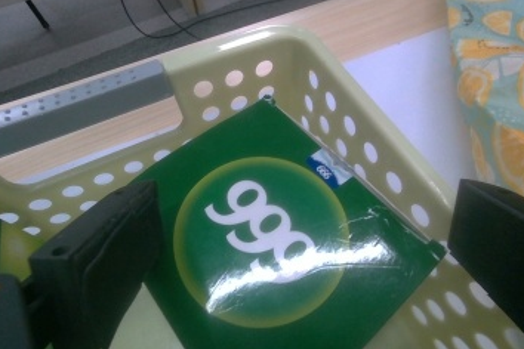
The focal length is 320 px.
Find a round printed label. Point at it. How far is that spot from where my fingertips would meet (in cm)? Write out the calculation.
Where the fingertips would meet: pixel (301, 194), depth ~ 11.4 cm
Round printed label: pixel (261, 232), depth ~ 10.0 cm
Ahead = object depth - fingertip depth = 10.0 - 11.4 = -1.4 cm
Right of the fingertips ~ -1.4 cm
Down from the fingertips ~ 1.1 cm
Distance = sqrt(ahead**2 + right**2 + down**2) = sqrt((-1.4)**2 + (-1.4)**2 + 1.1**2) = 2.3 cm
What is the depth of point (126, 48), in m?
1.22
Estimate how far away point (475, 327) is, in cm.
10.9
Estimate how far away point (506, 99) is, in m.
0.15
